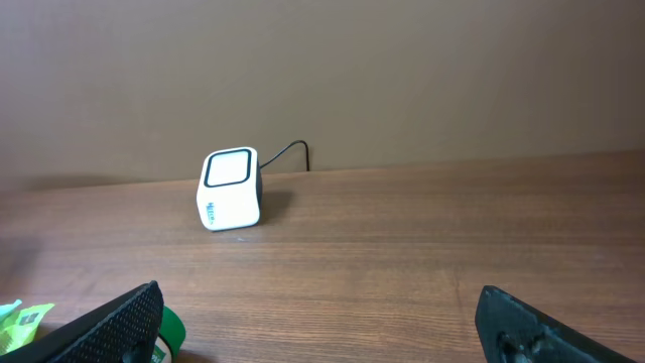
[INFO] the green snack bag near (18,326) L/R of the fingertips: left
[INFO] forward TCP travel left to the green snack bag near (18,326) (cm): 13.5
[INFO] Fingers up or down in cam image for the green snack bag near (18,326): down
